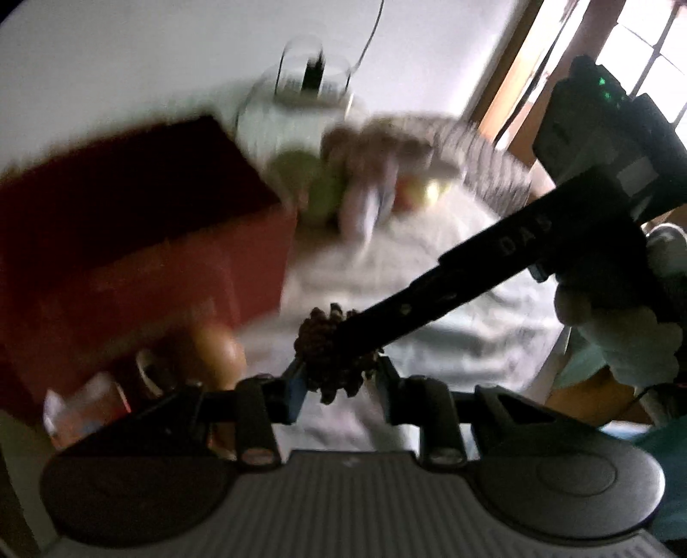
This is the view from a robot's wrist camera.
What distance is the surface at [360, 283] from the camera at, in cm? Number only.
35.9
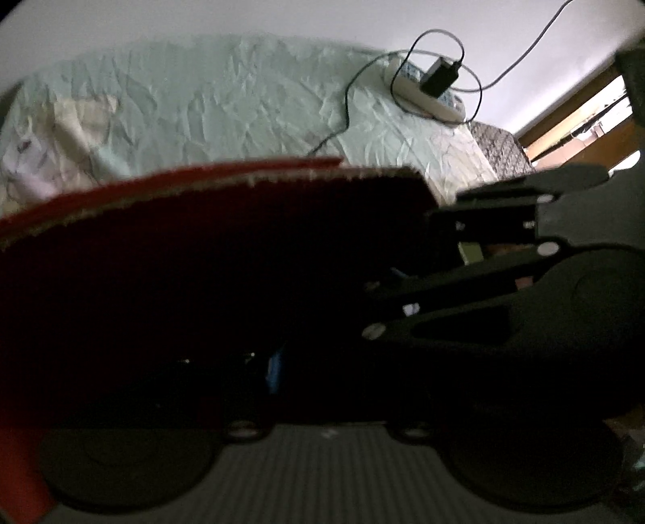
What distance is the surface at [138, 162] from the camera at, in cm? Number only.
21.8
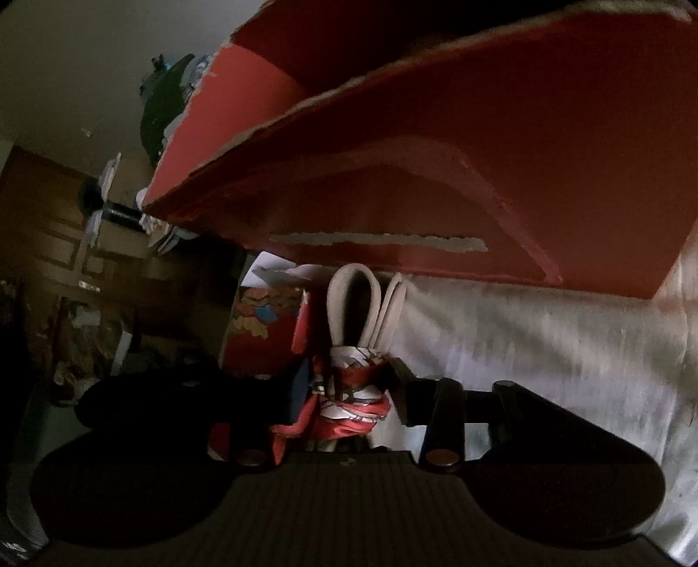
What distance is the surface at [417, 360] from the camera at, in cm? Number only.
16.4
